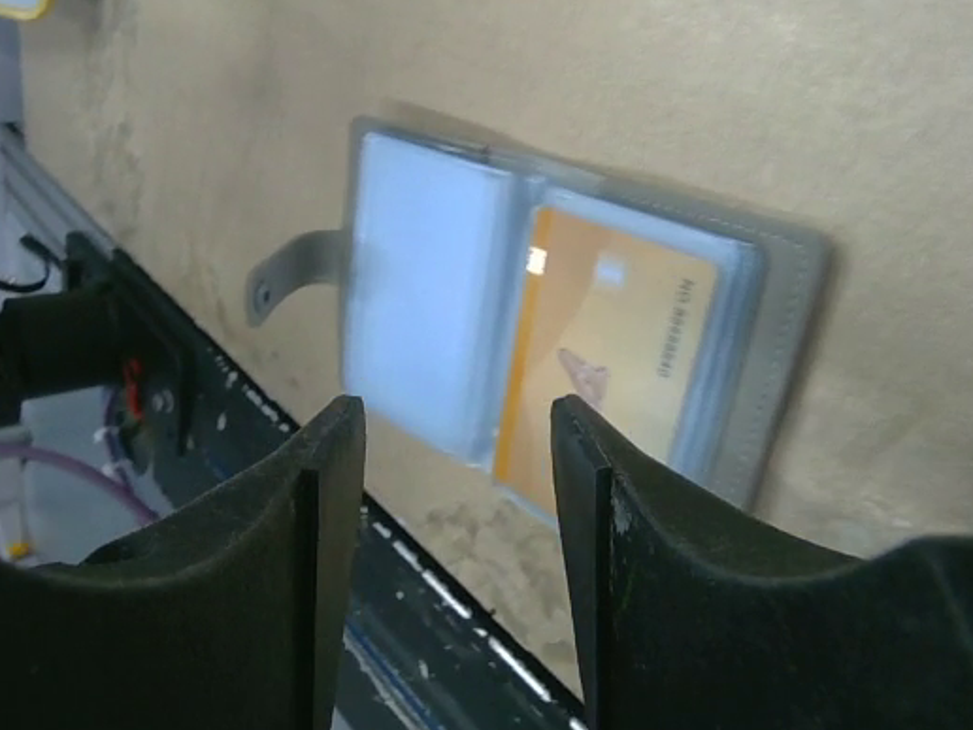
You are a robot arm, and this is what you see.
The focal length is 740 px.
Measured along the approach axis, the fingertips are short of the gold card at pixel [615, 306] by 39 millimetres.
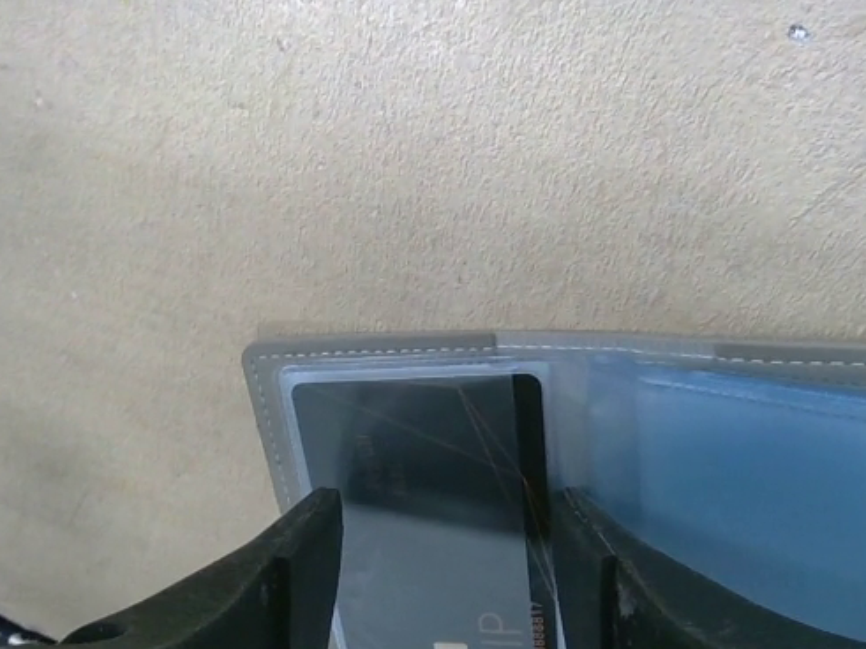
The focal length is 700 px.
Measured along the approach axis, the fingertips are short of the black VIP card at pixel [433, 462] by 8 millimetres.
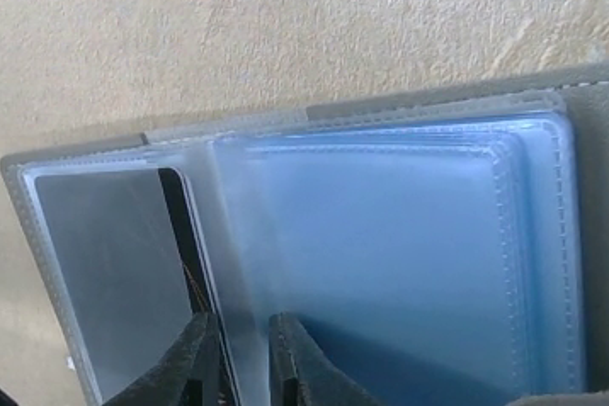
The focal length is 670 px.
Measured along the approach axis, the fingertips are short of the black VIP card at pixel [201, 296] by 7 millimetres.
